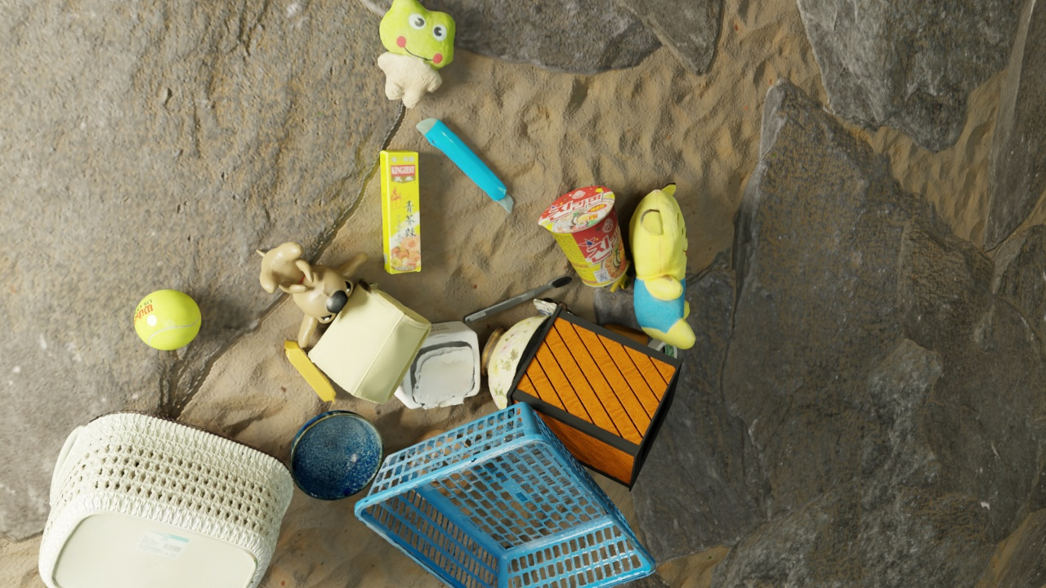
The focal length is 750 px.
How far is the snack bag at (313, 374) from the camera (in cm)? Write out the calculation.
Opposite edges: (284, 341), (334, 400)
Real size ≈ 9.4 cm
Size in pixels = √((334 - 284)² + (400 - 341)²) = 77 px
Depth = focal length · real size / size in pixels = 750 · 9.4 / 77 = 91.6 cm
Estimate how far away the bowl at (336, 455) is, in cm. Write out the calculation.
Opposite edges: (289, 455), (382, 455)
Real size ≈ 11.5 cm
Size in pixels = 382 - 289 = 93 px
Depth = focal length · real size / size in pixels = 750 · 11.5 / 93 = 92.7 cm
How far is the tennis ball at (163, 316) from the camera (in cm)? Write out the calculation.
Opposite edges: (133, 319), (201, 319)
Real size ≈ 7.3 cm
Size in pixels = 201 - 133 = 68 px
Depth = focal length · real size / size in pixels = 750 · 7.3 / 68 = 80.5 cm
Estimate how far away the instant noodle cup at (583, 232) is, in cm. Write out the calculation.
Opposite edges: (560, 196), (623, 279)
Real size ≈ 14.0 cm
Size in pixels = √((623 - 560)² + (279 - 196)²) = 104 px
Depth = focal length · real size / size in pixels = 750 · 14.0 / 104 = 101.0 cm
